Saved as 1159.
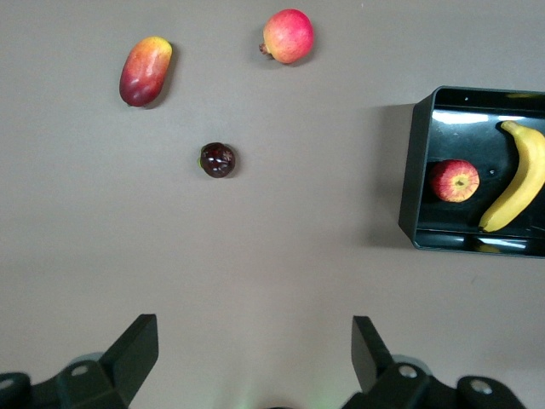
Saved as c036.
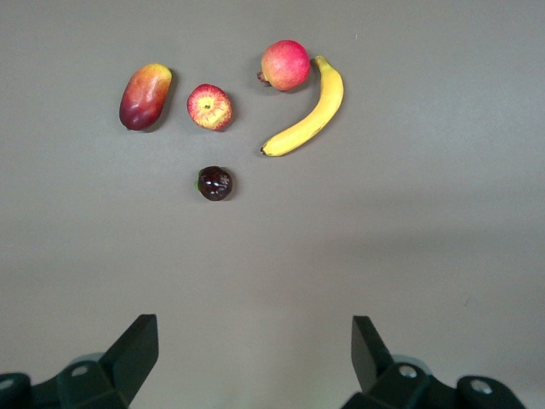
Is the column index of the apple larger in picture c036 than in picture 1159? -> no
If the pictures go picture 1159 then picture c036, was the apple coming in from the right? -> yes
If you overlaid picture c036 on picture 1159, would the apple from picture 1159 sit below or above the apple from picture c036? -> below
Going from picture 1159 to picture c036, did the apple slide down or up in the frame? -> up
